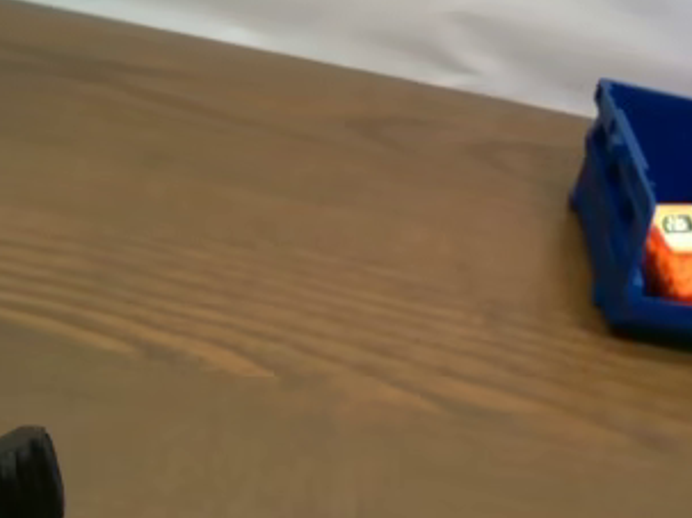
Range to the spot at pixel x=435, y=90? 23.6 inches
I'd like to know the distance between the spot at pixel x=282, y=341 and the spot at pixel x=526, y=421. 4.6 inches
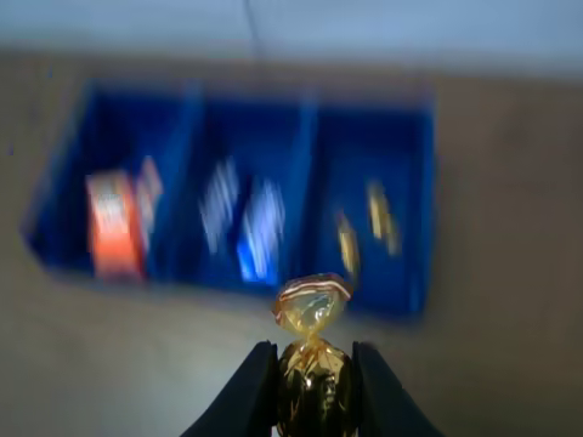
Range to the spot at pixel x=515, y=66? 15.7 inches
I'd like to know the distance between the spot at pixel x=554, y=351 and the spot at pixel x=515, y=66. 11.2 inches
